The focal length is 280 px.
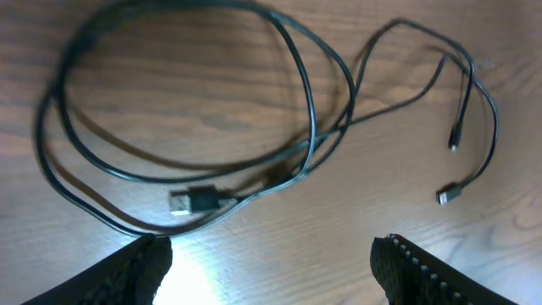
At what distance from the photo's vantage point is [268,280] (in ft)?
0.77

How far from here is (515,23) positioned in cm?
37.7

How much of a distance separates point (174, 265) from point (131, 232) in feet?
0.13

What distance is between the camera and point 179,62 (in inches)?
7.41

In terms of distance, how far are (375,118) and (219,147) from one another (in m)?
0.16

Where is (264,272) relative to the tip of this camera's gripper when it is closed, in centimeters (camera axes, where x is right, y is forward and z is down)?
(-0.6, 13.6, 6.7)

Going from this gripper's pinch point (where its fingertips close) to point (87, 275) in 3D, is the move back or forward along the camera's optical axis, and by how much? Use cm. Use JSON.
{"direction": "back", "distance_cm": 3.1}

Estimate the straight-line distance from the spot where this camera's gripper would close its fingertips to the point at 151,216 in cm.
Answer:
12.5

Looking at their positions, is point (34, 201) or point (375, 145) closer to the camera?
point (34, 201)

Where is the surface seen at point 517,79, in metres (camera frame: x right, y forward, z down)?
(0.353, 0.392, -0.106)

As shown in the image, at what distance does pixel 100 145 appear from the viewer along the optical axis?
0.17 metres

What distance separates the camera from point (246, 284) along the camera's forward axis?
0.23 m

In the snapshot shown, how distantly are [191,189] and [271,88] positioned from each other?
9.9 centimetres

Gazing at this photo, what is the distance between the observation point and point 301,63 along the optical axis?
0.725 feet

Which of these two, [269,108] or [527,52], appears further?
[527,52]

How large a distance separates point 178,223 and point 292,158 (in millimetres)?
103

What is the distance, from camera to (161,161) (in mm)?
188

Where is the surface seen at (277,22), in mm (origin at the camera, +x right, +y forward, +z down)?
(3, 217, -103)

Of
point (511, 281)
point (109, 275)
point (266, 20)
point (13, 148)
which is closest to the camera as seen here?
point (109, 275)

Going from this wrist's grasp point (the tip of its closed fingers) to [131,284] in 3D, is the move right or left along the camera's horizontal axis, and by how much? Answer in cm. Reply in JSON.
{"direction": "left", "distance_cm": 3.9}

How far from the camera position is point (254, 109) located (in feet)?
0.71

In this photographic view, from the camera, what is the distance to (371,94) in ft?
0.88

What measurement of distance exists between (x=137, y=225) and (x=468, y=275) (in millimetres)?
425

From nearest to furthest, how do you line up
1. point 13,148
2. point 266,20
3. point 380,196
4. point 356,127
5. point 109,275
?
point 109,275, point 13,148, point 266,20, point 356,127, point 380,196

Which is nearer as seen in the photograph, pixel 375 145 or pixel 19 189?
pixel 19 189

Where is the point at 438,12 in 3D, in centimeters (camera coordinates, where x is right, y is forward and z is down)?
(18.5, 30.4, -15.7)

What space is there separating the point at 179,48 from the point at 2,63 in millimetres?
94
